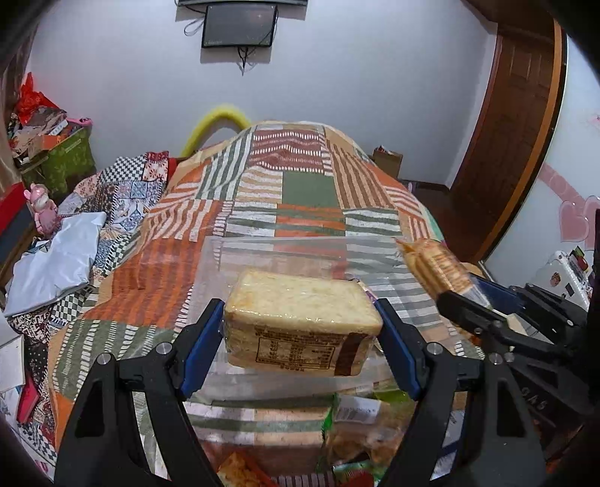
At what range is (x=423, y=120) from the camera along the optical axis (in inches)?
59.88

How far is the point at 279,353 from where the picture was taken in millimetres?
98

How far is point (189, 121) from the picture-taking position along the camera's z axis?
1.193 meters

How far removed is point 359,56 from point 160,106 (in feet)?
4.308

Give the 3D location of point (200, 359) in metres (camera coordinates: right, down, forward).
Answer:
(-0.038, 0.045, 0.074)

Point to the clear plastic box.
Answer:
(278, 255)

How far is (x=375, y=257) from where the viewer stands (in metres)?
0.364

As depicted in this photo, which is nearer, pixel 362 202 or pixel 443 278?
pixel 443 278

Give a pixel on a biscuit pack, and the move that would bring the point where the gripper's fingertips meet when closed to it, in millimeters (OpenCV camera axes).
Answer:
[435,266], offset (97, -17, 15)

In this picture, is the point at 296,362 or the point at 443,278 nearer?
the point at 296,362

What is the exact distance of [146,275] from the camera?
0.927ft

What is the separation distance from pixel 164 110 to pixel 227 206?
125.6 cm

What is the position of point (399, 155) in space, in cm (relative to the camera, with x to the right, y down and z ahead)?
(66.3, -58.2, 137.4)

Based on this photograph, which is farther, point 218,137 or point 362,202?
point 218,137

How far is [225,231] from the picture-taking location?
1.128 ft

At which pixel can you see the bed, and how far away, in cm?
(304, 184), 46.1 cm

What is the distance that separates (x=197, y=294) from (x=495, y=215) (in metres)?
2.162

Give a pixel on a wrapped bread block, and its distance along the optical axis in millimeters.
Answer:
(300, 318), 94 millimeters

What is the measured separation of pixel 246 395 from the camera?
0.576 feet

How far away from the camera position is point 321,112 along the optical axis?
53.96 inches

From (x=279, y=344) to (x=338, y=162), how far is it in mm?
513
